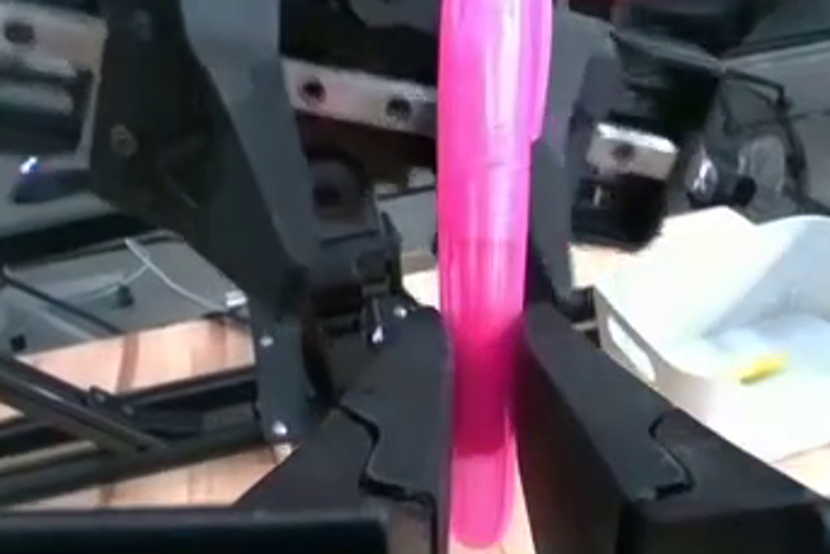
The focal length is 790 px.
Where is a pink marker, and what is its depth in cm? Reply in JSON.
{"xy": [497, 1], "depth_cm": 8.6}
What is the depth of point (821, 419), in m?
0.461
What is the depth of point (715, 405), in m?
0.436
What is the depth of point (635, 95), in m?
0.204
